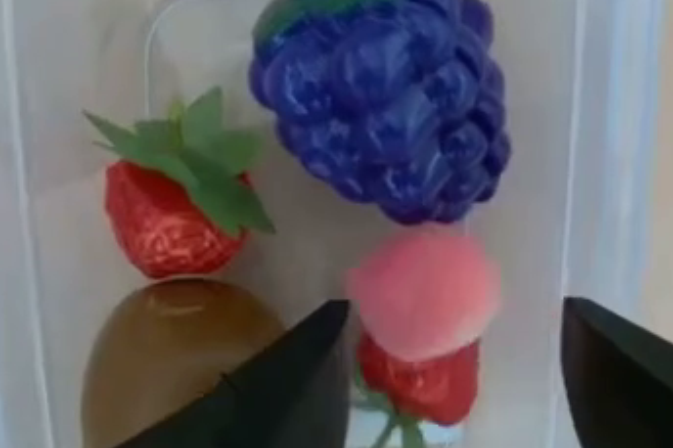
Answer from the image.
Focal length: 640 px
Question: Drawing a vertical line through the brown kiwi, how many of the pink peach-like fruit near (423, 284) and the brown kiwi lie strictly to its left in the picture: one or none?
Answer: none

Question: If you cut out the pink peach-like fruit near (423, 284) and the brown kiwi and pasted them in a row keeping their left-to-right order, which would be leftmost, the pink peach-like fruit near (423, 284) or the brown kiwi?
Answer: the brown kiwi

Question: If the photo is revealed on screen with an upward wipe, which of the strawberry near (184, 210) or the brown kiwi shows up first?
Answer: the brown kiwi

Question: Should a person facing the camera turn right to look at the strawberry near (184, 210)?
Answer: yes

